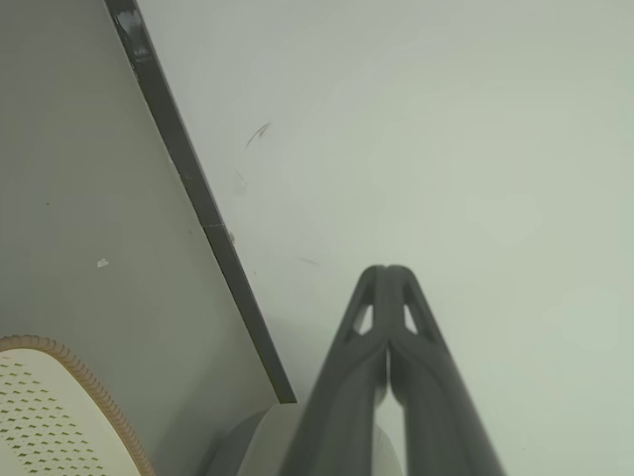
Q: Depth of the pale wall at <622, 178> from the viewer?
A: Approximately 23.8 inches
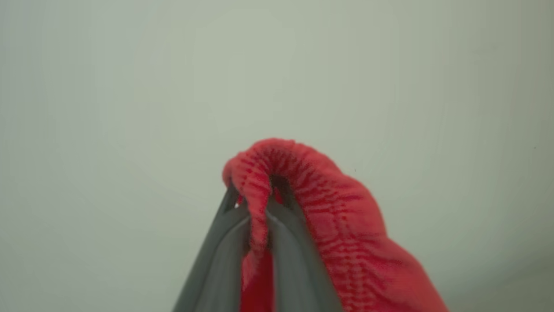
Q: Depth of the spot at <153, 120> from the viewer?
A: Approximately 23.5 inches
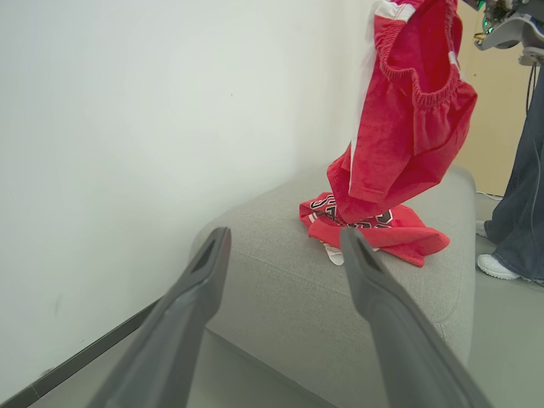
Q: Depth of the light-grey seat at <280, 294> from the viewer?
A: Approximately 19.1 inches
